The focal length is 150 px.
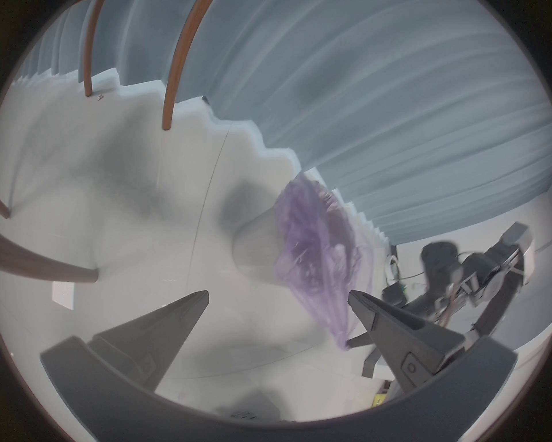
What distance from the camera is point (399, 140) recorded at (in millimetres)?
441

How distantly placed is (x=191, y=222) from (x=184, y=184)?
103mm

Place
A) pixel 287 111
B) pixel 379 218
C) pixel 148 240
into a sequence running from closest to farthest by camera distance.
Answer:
pixel 148 240 < pixel 287 111 < pixel 379 218

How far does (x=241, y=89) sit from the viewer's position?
0.32 m

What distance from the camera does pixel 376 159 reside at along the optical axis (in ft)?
1.79

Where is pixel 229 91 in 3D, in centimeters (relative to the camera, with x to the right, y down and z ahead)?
(-13.0, -36.2, 32.1)

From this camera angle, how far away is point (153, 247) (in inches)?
10.59

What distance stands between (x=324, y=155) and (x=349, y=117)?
17.2 centimetres

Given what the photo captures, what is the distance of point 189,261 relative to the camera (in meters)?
0.32

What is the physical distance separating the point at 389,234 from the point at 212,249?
1719 millimetres

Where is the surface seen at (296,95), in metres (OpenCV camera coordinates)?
(0.060, -0.372, 0.356)

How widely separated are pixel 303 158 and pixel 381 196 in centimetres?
59.0

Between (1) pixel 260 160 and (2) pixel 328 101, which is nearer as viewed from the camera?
(2) pixel 328 101

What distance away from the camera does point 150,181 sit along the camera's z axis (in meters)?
0.29

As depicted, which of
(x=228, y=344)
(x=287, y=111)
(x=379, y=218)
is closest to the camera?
(x=228, y=344)

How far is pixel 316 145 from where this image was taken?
539 mm

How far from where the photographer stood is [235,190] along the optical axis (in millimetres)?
450

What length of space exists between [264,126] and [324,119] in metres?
0.22

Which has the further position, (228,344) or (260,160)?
(260,160)

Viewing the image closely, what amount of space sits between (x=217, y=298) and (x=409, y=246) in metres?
2.26

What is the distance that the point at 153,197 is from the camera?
288mm

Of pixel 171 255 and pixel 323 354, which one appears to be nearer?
pixel 171 255

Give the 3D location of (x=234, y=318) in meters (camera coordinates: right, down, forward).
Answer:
(-0.112, 0.257, 0.347)
